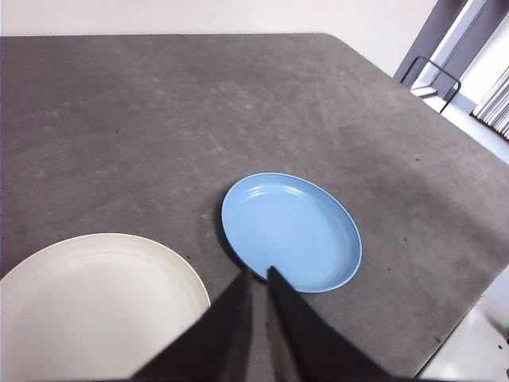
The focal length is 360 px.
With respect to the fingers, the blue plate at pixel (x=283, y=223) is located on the right.
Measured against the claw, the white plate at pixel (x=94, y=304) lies left.
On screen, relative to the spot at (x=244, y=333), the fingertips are higher.
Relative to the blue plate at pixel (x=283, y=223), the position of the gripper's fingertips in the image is lower.
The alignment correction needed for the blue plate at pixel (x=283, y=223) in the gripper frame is 0.03 m right and 0.15 m down.
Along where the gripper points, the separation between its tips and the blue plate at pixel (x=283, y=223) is 0.36 m.
